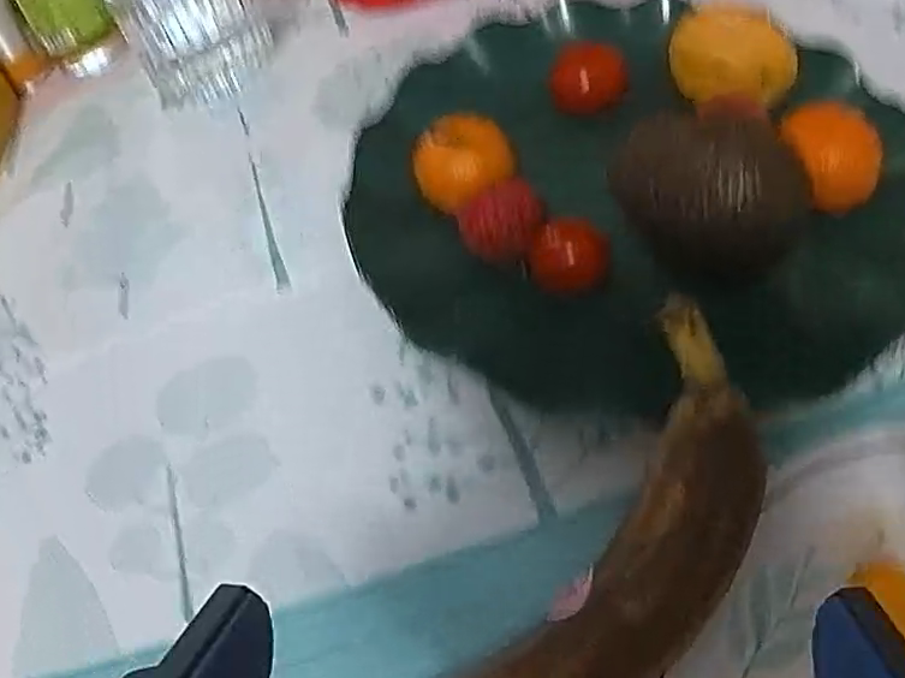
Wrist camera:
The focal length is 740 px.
Considering only the image's vertical axis, to reach the green plate at <802, 333>, which way does the small orange fruit at <462, 154> need to move?
(A) down (B) up
A
To put the green plate at <802, 333> where the small orange fruit at <462, 154> is, should it go right or left in the photo?
(A) left (B) right
A
Compared with 2 cm, is the small orange fruit at <462, 154> narrower?
(A) Yes (B) No
B
